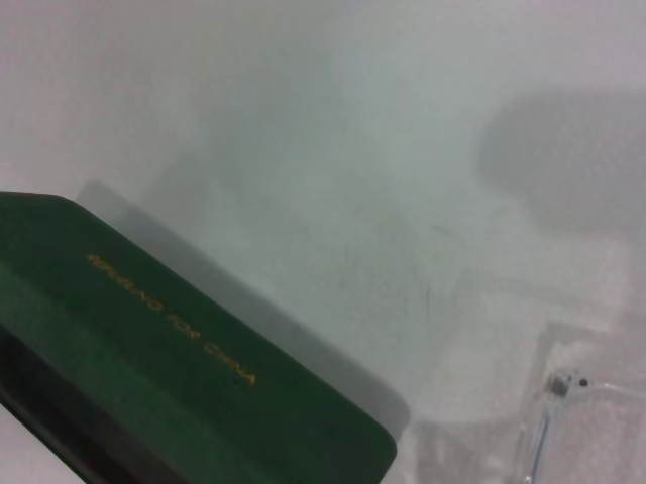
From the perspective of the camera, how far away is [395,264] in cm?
23.2

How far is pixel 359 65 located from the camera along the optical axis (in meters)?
0.252

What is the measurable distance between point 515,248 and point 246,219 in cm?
10.5

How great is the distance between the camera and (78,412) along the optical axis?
0.765 feet

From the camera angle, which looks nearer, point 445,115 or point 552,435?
point 552,435

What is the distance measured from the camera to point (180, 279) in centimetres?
21.8

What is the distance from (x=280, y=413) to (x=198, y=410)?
0.085 ft

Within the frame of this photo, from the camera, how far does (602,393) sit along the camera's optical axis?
0.209 meters

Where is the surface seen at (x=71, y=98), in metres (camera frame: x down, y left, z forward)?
(-0.065, 0.115, 0.274)

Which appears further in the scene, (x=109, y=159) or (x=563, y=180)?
(x=109, y=159)

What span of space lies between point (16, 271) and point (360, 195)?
0.406 ft

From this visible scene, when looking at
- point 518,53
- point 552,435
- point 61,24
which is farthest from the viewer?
point 61,24

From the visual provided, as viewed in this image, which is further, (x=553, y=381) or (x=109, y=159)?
(x=109, y=159)

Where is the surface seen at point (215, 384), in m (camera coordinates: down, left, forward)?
(0.039, 0.032, 0.170)

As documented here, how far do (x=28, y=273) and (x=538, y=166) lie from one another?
177 millimetres

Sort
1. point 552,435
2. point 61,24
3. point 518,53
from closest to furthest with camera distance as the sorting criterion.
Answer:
point 552,435, point 518,53, point 61,24

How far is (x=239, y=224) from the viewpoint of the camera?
0.810 feet

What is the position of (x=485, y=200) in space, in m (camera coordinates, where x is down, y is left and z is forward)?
(-0.016, -0.059, 0.232)

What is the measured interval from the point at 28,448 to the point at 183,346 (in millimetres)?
112

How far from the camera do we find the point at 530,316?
0.219 metres

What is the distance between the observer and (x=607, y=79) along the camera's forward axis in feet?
0.762

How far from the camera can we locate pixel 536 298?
0.721 ft

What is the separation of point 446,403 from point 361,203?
0.267 feet
